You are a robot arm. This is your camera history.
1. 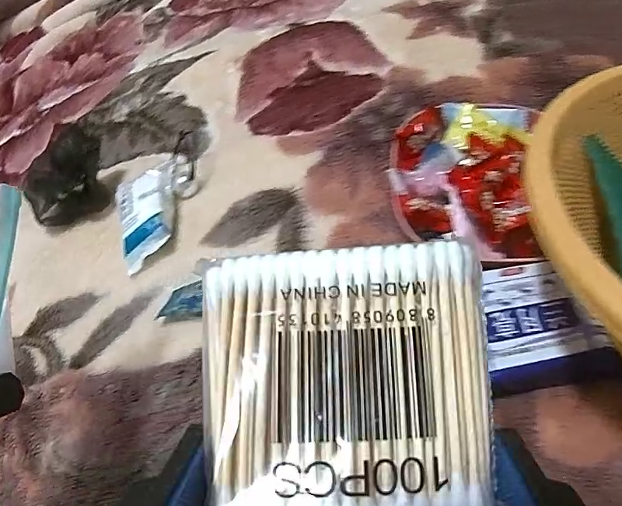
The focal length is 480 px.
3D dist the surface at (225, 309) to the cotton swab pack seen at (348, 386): 3.4 centimetres.
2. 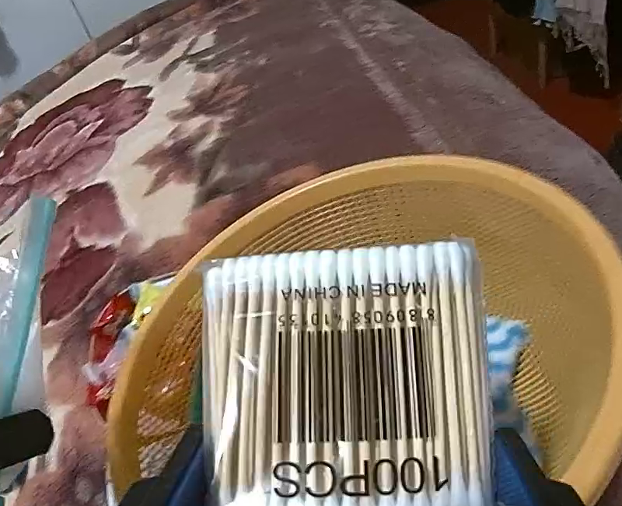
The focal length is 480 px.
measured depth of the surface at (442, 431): 9.2 centimetres.
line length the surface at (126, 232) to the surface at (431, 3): 223.0 centimetres.
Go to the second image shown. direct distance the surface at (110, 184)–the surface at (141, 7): 129.1 centimetres.
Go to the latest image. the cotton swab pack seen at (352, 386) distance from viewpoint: 9.9 centimetres.
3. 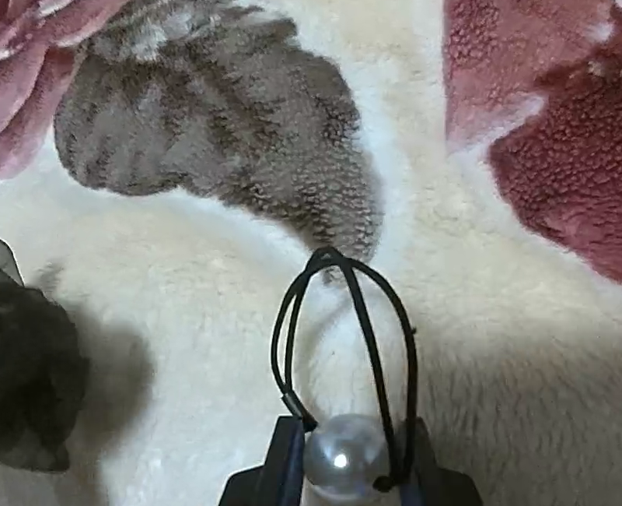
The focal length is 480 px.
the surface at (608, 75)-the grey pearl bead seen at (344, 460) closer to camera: The grey pearl bead seen at (344, 460).
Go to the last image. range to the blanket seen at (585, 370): 11.0 centimetres.
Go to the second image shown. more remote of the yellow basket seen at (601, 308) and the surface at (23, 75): The surface at (23, 75).
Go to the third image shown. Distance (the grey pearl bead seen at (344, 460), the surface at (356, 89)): 15.1 centimetres.
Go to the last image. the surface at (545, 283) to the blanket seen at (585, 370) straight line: 3.0 centimetres.
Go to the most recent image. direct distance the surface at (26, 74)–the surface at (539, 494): 51.0 centimetres.
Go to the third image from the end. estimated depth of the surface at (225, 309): 11.2 centimetres.
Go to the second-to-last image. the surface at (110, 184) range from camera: 62.0 centimetres.
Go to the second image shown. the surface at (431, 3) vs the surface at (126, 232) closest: The surface at (126, 232).
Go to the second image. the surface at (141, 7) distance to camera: 154.3 centimetres.
